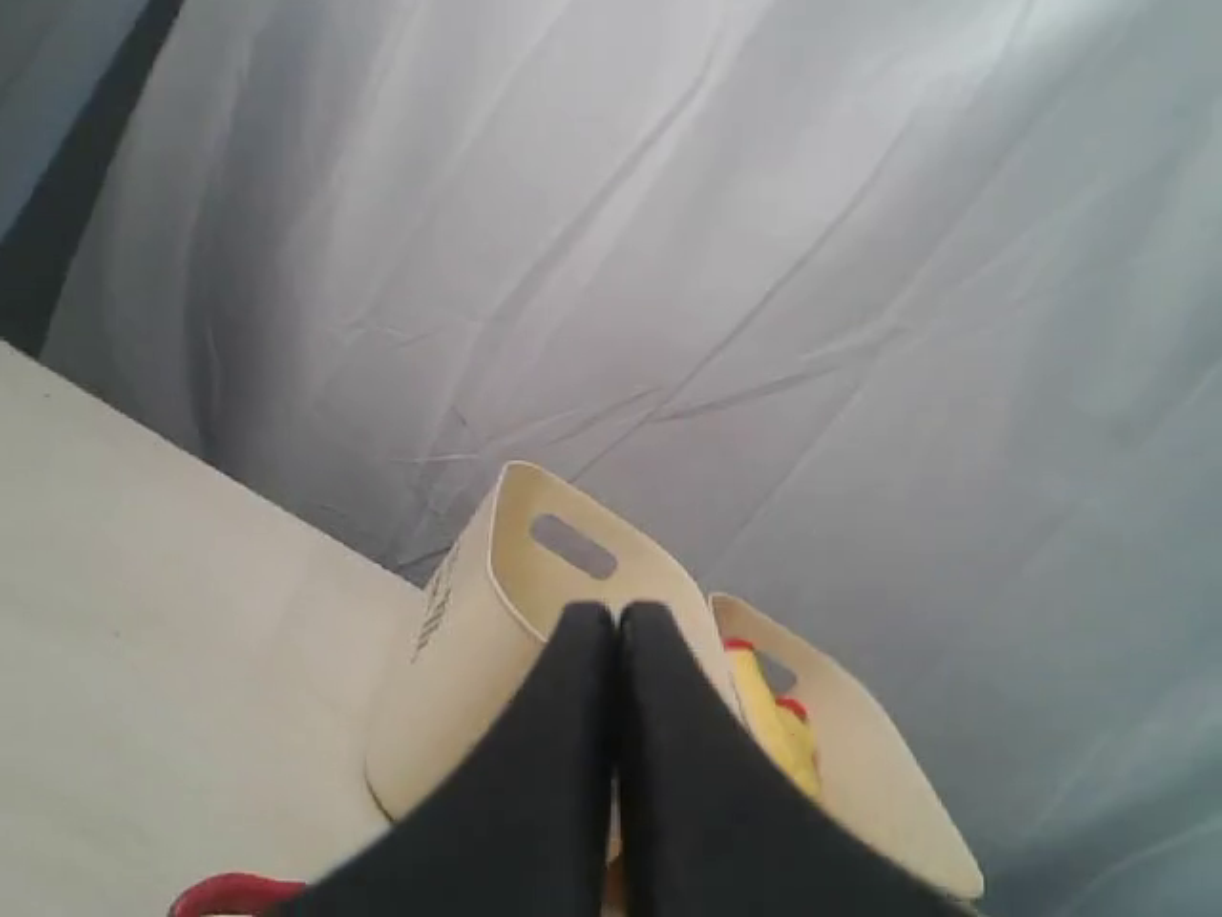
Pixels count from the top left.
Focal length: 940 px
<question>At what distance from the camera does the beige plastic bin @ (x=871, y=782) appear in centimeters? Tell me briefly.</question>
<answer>About 69.2 cm.</answer>
